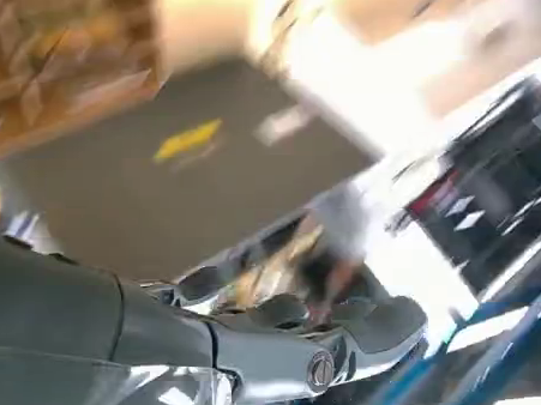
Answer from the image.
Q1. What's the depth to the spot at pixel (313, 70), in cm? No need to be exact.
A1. 75

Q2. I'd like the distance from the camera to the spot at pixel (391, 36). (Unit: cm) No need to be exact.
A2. 104

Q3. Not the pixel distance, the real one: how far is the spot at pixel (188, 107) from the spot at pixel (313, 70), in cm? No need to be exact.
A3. 25

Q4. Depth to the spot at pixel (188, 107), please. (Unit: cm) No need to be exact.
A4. 57

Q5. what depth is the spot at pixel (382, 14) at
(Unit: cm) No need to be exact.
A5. 91

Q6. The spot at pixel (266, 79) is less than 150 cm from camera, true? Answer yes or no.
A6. yes

